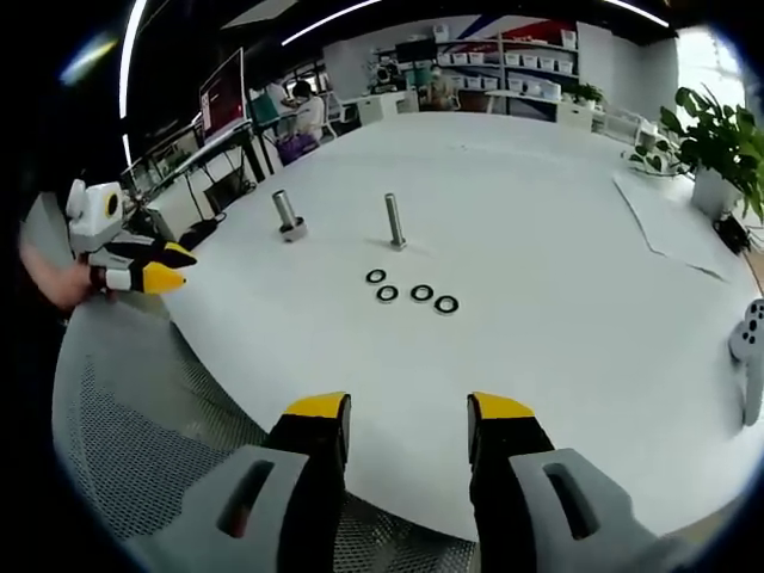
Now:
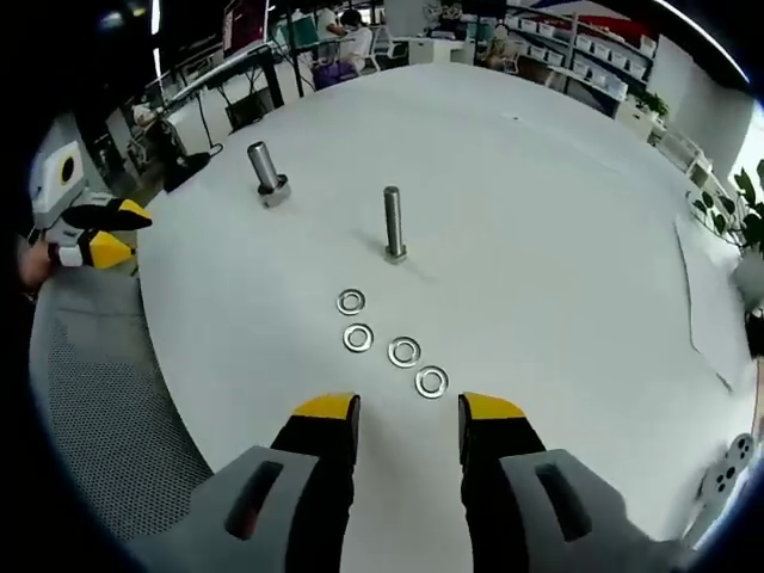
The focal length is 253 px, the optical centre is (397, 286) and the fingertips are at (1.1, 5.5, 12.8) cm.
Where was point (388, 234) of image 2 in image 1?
[391, 228]
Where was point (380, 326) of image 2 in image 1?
[400, 284]
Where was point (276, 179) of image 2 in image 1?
[294, 220]
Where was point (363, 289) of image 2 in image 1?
[382, 268]
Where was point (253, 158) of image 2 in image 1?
[277, 202]
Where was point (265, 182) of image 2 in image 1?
[287, 221]
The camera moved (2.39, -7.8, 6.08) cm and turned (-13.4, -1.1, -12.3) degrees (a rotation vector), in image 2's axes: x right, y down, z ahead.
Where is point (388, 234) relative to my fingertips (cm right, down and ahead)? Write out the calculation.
In image 1: (391, 228)
Lens distortion: small
With the camera's turn undone = (391, 228) rotated by (13.4, 1.1, 12.3) degrees = (416, 162)
Disparity in y = 162 - 234 = -72 px
Pixels from centre = 162 - 286 = -124 px
Depth = (focal length · move down - pixels from centre · move ahead) / disparity = (253 · (-7.8) - (-124) · 6.08) / (-72) = (-1973.4 - (-753.92)) / (-72) = -1219.48 / (-72) = 16.9 cm
Right of the camera = (x - centre x) · depth / focal length = (388 - 397) · 16.9 / 253 = -0.6 cm
Down from the camera = (y - centre y) · depth / focal length = (234 - 286) · 16.9 / 253 = -3.5 cm
Offset = (right, down, depth) - fingertips = (-0.6, -3.5, 16.9) - (1.1, 5.5, 12.8) = (-1.7, -9.0, 4.1) cm
Between the fingers? no
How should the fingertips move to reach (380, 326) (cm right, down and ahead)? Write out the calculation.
In image 1: (400, 284)
Lens distortion: small
With the camera's turn undone = (400, 284) rotated by (13.4, 1.1, 12.3) degrees = (412, 225)
Disparity in y = 225 - 326 = -101 px
Pixels from centre = 225 - 286 = -61 px
Depth = (focal length · move down - pixels from centre · move ahead) / disparity = (253 · (-7.8) - (-61) · 6.08) / (-101) = (-1973.4 - (-370.88)) / (-101) = -1602.52 / (-101) = 15.9 cm
Right of the camera = (x - centre x) · depth / focal length = (380 - 397) · 15.9 / 253 = -1.1 cm
Down from the camera = (y - centre y) · depth / focal length = (326 - 286) · 15.9 / 253 = 2.5 cm
Offset = (right, down, depth) - fingertips = (-1.1, 2.5, 15.9) - (1.1, 5.5, 12.8) = (-2.2, -3.0, 3.1) cm
Between the fingers? no
